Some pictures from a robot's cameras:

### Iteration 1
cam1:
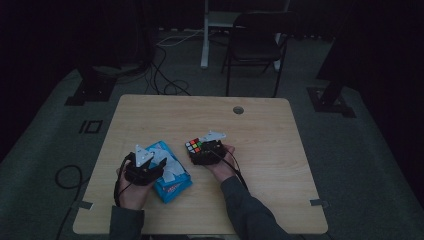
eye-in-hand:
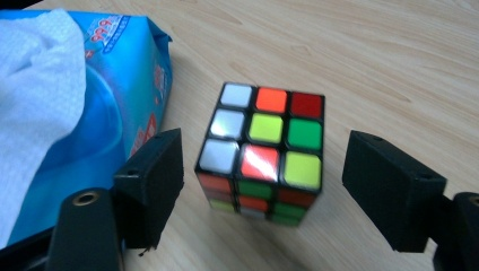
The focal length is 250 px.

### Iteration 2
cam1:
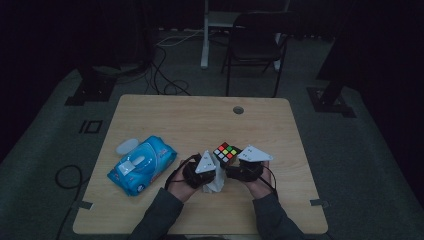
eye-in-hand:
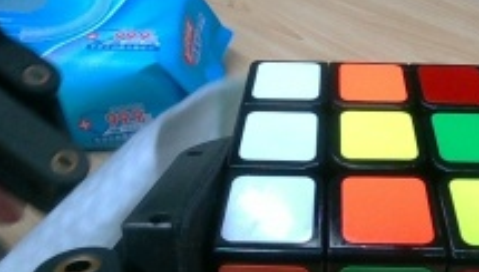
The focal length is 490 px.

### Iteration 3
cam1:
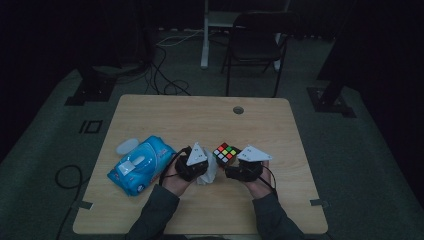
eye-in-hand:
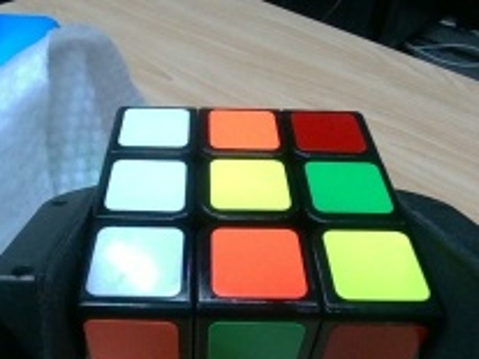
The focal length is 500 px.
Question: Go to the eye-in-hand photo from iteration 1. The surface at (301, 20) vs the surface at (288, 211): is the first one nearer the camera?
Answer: No.

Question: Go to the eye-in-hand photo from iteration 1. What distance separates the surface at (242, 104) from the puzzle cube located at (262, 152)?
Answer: Around 3 cm, point to point.

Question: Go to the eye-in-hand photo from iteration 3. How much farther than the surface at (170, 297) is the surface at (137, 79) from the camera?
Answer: Roughly 34 cm.

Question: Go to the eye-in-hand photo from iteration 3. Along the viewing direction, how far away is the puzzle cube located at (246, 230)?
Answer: Looks like 8 cm.

